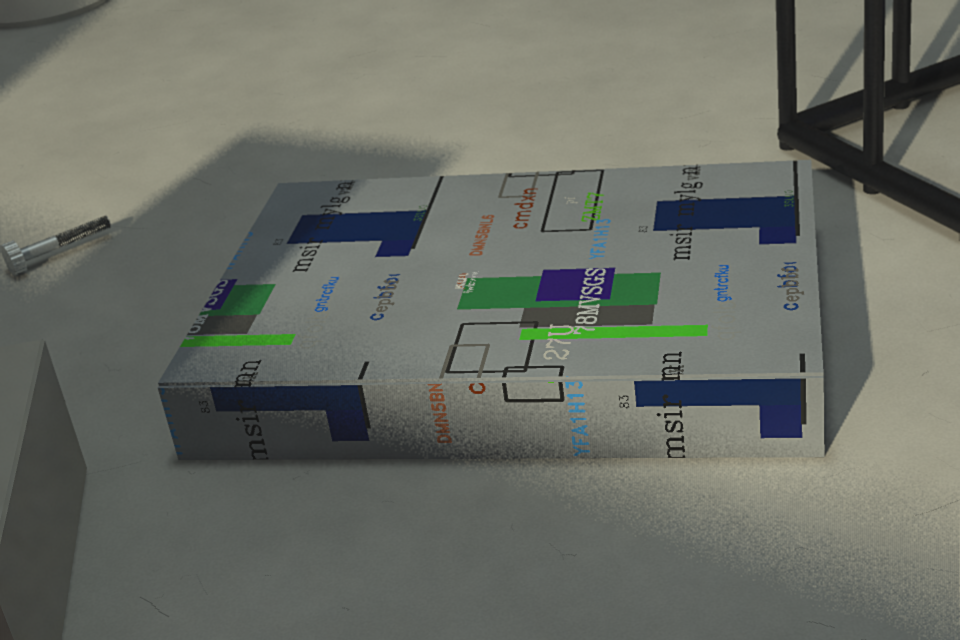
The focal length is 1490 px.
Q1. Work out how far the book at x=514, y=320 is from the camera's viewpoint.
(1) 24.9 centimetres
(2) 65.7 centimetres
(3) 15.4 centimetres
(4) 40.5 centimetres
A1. 4

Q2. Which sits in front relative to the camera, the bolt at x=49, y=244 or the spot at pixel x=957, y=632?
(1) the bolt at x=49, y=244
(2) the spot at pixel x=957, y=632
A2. 2

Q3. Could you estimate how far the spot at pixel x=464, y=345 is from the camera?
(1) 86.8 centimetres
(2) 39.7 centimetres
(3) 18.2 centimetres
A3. 2

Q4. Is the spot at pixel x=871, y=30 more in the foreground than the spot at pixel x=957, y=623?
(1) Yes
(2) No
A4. 2

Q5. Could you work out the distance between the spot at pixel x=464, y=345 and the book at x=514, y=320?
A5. 1.7 centimetres

